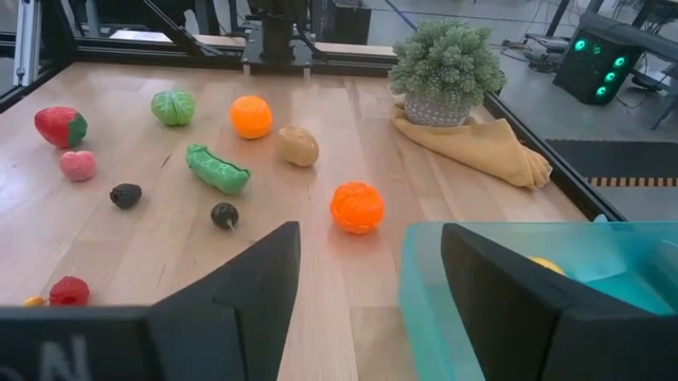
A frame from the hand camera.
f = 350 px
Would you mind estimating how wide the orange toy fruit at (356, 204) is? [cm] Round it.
approximately 5 centimeters
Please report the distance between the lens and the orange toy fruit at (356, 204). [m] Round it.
approximately 0.32 meters
